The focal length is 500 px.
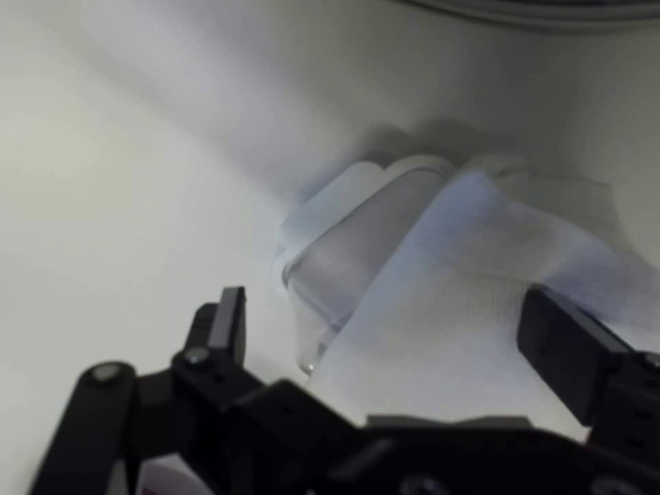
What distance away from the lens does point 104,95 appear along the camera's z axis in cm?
21.5

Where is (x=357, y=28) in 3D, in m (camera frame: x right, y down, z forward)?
(0.011, -0.088, 0.205)

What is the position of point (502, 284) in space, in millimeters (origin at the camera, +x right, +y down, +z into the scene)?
(55, 12, 167)

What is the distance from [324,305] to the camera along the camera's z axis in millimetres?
243

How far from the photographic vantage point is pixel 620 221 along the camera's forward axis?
0.255 metres

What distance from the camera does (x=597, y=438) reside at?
0.295 feet

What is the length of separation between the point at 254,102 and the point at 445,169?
0.298 feet

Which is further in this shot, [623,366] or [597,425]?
[623,366]

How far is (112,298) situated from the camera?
10.77 inches

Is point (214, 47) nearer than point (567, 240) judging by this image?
No

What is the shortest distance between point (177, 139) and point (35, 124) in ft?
0.216

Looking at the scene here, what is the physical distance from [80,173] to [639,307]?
9.13 inches

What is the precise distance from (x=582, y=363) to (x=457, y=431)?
0.056 metres

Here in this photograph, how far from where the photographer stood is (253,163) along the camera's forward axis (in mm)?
234

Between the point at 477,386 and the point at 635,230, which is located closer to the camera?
the point at 477,386

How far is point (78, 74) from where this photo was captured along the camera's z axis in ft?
0.691

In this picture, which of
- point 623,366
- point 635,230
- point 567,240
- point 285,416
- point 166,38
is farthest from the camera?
point 635,230

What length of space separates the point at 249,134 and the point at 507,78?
0.367 feet

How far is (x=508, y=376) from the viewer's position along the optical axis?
0.172 m

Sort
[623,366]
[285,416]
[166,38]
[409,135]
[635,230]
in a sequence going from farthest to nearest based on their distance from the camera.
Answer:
[635,230], [409,135], [166,38], [623,366], [285,416]

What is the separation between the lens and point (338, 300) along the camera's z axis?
0.242 m

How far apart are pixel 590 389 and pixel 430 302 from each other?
2.06 inches

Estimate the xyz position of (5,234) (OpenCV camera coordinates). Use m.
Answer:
(-0.170, -0.007, 0.251)
